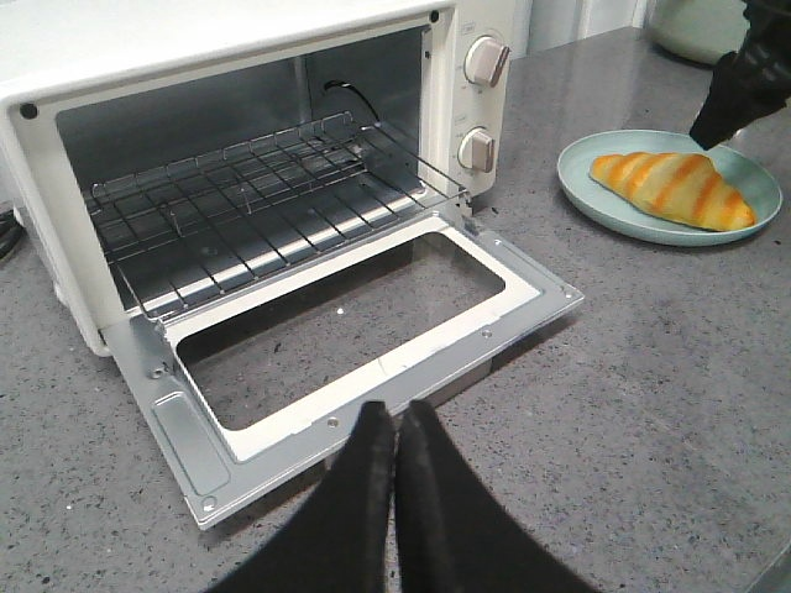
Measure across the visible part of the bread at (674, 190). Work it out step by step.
Actual span ≈ 6.5 cm
Edges: (667, 219), (683, 153)
Span in the image = √((683 − 667)² + (219 − 153)²) = 68 px
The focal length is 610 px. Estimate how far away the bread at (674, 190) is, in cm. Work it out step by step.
Distance = focal length × actual span ÷ span in the image = 610 × 6.5 ÷ 68 = 58.3 cm
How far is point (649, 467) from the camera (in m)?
0.362
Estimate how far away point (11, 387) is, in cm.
41.1
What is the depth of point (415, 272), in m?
0.506
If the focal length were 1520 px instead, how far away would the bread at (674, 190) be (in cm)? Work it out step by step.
Distance = focal length × actual span ÷ span in the image = 1520 × 6.5 ÷ 68 = 145.3 cm
